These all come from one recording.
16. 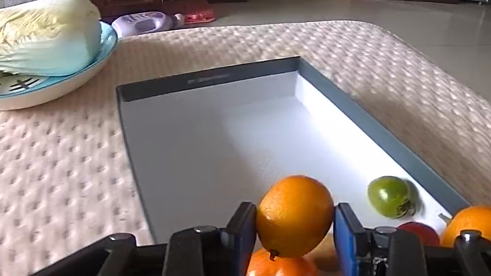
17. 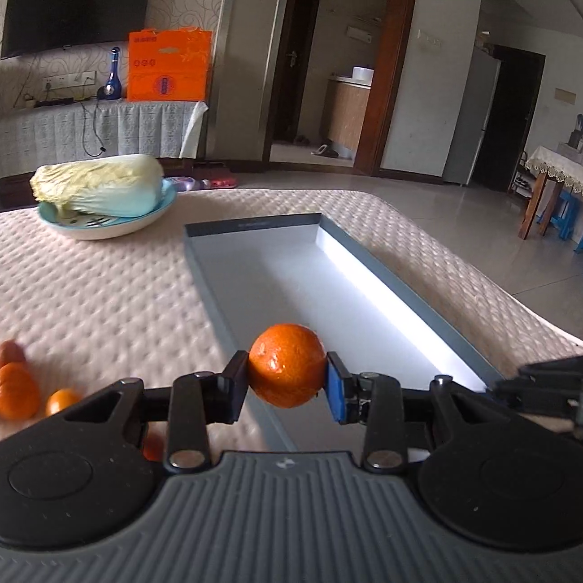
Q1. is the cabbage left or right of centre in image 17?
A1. left

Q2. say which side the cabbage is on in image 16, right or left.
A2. left

